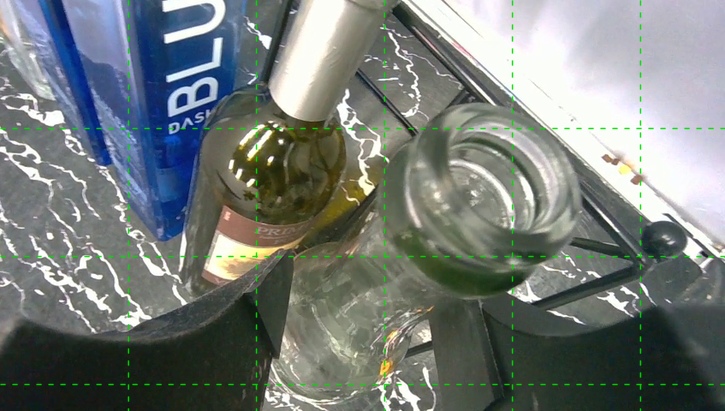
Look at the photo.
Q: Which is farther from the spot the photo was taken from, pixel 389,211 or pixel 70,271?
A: Pixel 70,271
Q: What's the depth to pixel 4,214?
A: 0.388 m
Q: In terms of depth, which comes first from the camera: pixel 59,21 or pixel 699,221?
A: Pixel 59,21
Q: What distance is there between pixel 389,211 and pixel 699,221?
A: 0.340 m
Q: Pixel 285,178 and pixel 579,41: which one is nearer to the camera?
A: Pixel 285,178
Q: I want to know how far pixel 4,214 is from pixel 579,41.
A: 0.559 m
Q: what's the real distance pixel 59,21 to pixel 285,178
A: 0.164 m
